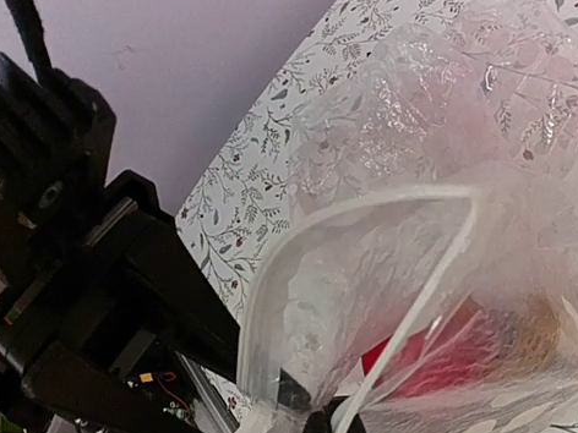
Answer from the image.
Range to pixel [214, 212]? [mm] Just the number.
598
How far is pixel [26, 237] from where the picture was taken? [mm] Just the number.
78
depth check: pixel [50, 429] beyond pixel [258, 212]?
Yep.
Camera-to-pixel [69, 103] range? [mm] Just the number.
66
Say which is nearer to the lens: pixel [170, 268] or pixel [18, 236].
pixel [18, 236]
In the actual world, pixel [18, 236] is how far from pixel [258, 212]? [mm] Just the number.
463
